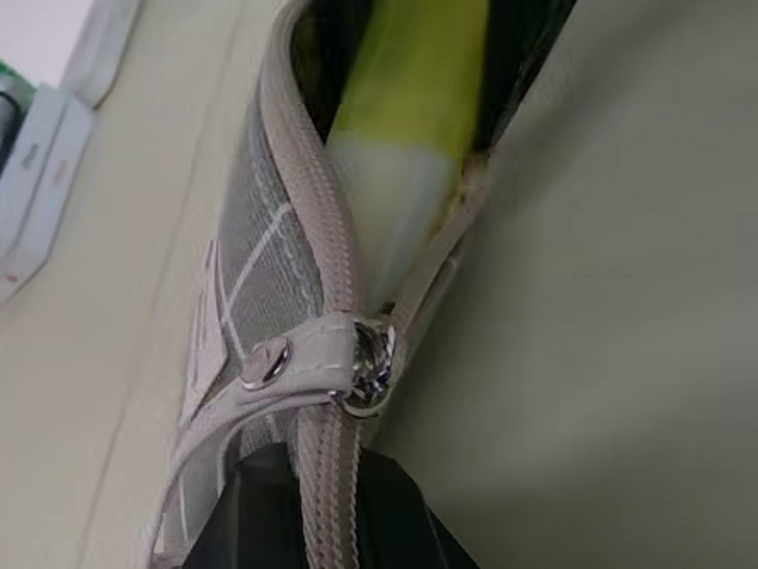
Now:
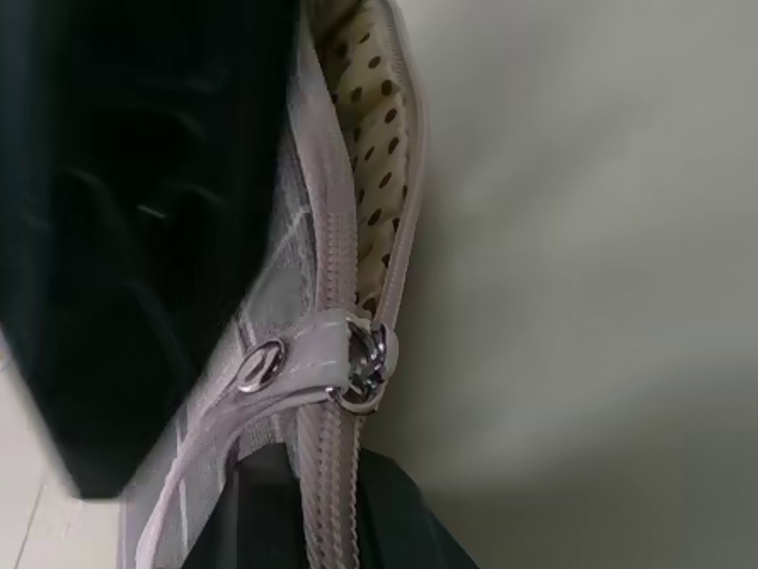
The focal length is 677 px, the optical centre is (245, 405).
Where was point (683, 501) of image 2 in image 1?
out of view
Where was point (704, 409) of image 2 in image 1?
out of view
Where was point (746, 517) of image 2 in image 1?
out of view
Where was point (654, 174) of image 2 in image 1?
out of view
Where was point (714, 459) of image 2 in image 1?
out of view
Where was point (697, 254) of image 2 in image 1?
out of view
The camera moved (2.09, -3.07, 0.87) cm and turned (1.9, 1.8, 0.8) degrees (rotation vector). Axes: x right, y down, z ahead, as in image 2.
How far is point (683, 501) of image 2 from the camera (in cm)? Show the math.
Match in image 1: out of view, so can't triangulate
Estimated depth ~ 8.4 cm
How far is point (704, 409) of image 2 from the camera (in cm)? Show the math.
Match in image 1: out of view, so can't triangulate
Estimated depth ~ 8.8 cm
